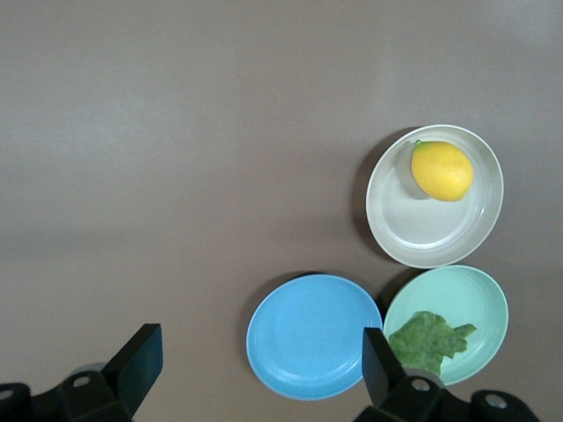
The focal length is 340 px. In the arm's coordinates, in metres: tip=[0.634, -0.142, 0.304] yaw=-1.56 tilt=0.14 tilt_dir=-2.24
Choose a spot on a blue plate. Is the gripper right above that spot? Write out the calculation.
Blue plate: at (305, 329)
Where the gripper would land: (252, 221)
Error right in the image ≈ 0.072 m
Error up in the image ≈ -0.164 m
Image right, in the arm's axes = (cos(yaw), sin(yaw)) = (cos(-1.56), sin(-1.56)) = (0.011, -1.000)
Image up, in the arm's axes = (-sin(yaw), cos(yaw)) = (1.000, 0.011)
Move = error right · image right + error up · image up = 0.072 · (0.011, -1.000) + (-0.164) · (1.000, 0.011) = (-0.163, -0.074) m
Target = tip + move = (0.634, -0.142) + (-0.163, -0.074) = (0.471, -0.216) m
Length of the move = √((-0.163)² + (-0.074)²) = 0.179 m
Lined up (within 0.02 m)? 0.179 ≥ 0.02, so no
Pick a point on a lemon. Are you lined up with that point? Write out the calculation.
Lemon: at (442, 170)
Where the gripper would land: (252, 221)
Error right in the image ≈ 0.234 m
Error up in the image ≈ 0.065 m
Image right, in the arm's axes = (cos(yaw), sin(yaw)) = (cos(-1.56), sin(-1.56)) = (0.011, -1.000)
Image up, in the arm's axes = (-sin(yaw), cos(yaw)) = (1.000, 0.011)
Move = error right · image right + error up · image up = 0.234 · (0.011, -1.000) + 0.065 · (1.000, 0.011) = (0.068, -0.233) m
Target = tip + move = (0.634, -0.142) + (0.068, -0.233) = (0.702, -0.375) m
Length of the move = √(0.068² + (-0.233)²) = 0.243 m
Lined up (within 0.02 m)? 0.243 ≥ 0.02, so no
